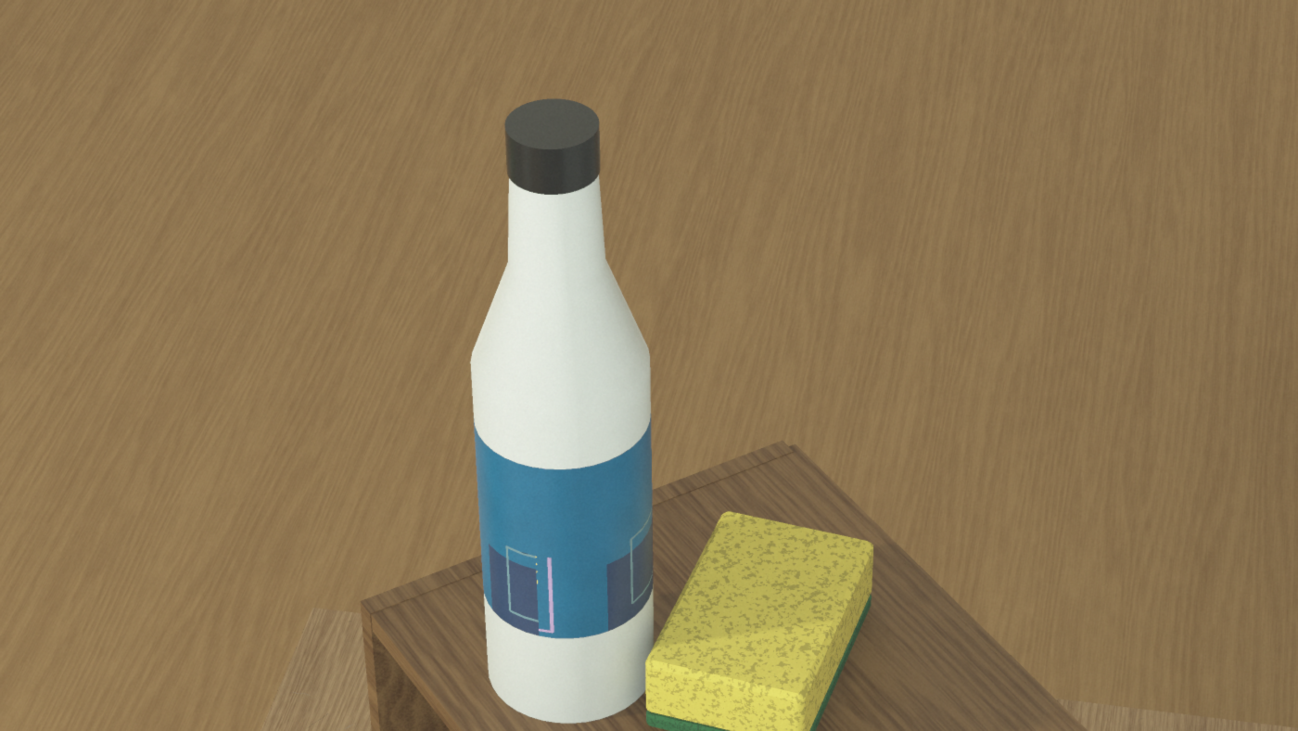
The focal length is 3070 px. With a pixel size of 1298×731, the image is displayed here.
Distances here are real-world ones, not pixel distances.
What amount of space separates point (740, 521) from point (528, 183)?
20.7 cm

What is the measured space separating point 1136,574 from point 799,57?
1.113 meters

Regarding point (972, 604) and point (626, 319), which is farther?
point (972, 604)

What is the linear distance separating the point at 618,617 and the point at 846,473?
235.6cm

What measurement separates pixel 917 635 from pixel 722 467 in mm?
121

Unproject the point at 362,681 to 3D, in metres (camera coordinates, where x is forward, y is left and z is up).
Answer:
(2.006, 0.187, -0.206)

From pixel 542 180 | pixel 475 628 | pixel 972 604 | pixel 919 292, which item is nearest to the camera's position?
pixel 542 180

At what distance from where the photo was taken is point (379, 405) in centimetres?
351.6

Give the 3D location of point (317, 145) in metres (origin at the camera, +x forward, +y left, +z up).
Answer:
(3.960, 0.428, 0.284)

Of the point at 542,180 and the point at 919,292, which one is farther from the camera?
the point at 919,292

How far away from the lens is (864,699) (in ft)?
3.584

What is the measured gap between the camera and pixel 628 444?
3.354 feet

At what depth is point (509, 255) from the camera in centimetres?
99.6

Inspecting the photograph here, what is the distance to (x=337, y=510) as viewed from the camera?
132.51 inches

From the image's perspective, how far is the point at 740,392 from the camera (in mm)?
3528

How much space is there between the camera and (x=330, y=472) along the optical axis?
134.61 inches

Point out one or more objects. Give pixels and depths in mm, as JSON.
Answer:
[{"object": "bottle", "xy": [563, 440], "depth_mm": 1008}]

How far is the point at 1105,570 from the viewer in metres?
3.270
